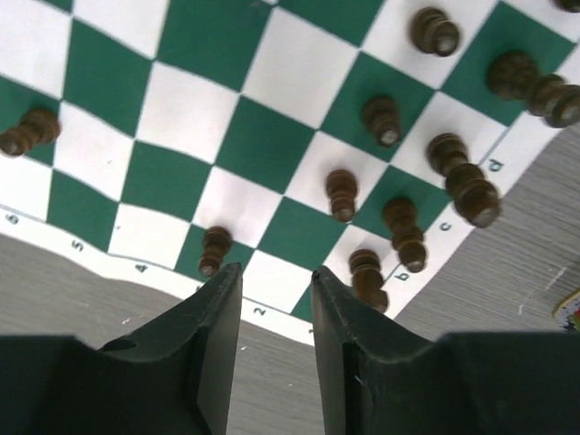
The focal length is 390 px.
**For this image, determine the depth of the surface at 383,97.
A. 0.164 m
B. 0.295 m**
A

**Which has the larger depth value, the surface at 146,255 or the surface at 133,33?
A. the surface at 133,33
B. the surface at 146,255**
B

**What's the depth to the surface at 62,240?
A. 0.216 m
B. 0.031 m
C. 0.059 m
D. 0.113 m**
A

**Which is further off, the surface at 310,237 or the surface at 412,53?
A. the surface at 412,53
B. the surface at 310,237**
B

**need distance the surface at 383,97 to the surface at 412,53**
0.020 m

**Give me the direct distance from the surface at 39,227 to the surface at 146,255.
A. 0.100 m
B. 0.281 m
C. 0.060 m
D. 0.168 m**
C

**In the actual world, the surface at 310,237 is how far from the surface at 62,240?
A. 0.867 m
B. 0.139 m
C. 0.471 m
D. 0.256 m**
B

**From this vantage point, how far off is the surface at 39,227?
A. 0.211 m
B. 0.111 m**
A

